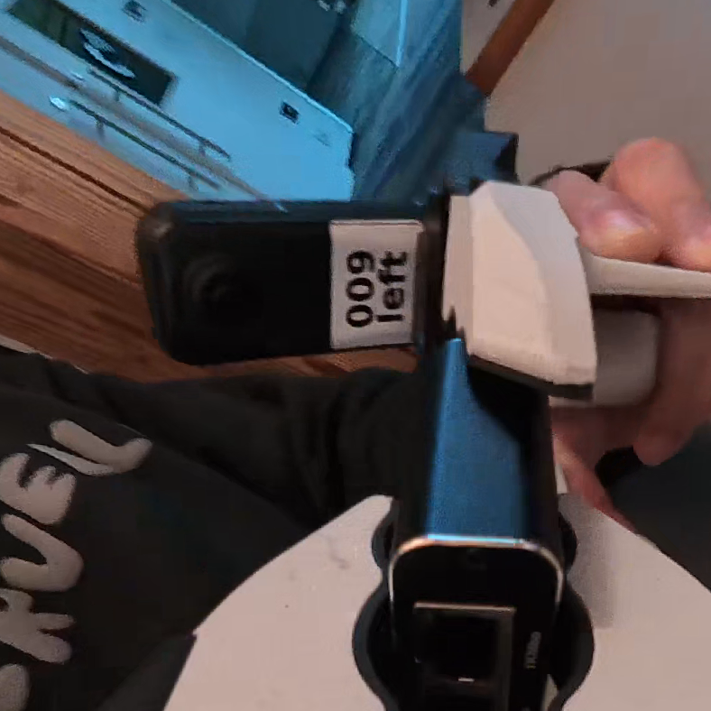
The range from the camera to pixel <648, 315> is 7.5 inches.
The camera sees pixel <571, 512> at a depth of 4.5 inches.
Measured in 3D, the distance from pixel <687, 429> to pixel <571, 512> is 3.9 inches.
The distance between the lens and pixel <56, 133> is 36.7 inches.
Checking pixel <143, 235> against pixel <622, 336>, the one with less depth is pixel <622, 336>.
